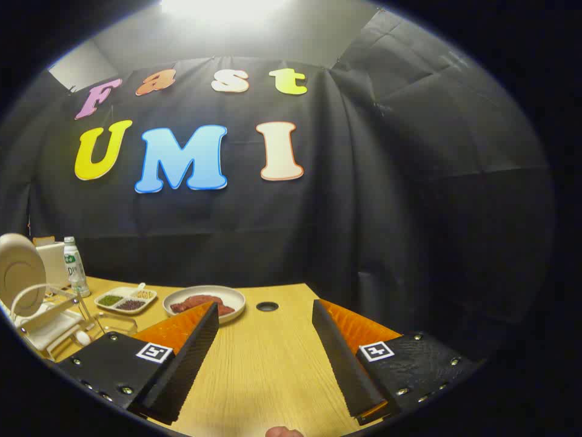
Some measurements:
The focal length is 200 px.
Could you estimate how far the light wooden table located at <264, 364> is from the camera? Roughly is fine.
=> 0.21 m
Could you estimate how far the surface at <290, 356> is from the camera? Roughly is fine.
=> 0.23 m
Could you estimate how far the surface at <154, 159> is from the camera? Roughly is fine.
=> 0.58 m
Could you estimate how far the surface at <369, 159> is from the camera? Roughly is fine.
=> 0.67 m
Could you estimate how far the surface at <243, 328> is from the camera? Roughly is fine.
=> 0.33 m
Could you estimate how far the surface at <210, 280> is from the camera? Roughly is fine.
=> 0.63 m
